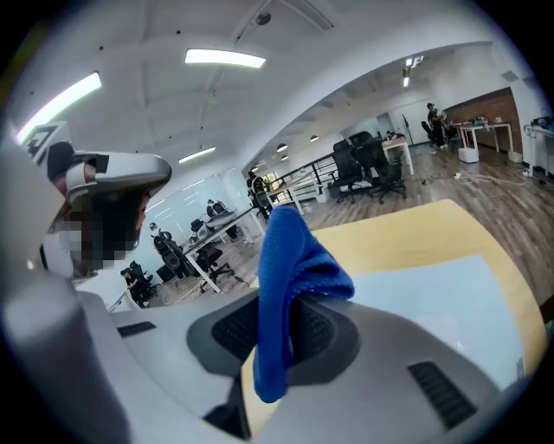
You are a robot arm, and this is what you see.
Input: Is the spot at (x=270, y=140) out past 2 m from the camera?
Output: yep
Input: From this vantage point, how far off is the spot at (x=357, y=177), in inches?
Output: Approximately 80.8 in.
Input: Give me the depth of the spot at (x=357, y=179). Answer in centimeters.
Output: Around 203.4 cm.
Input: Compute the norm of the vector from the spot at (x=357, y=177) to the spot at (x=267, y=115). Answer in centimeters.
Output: 293.8 cm or so.
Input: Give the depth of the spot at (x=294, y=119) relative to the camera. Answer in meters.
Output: Somewhere near 2.681 m.
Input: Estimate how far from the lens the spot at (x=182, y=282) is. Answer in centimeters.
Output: Depth: 270.0 cm.
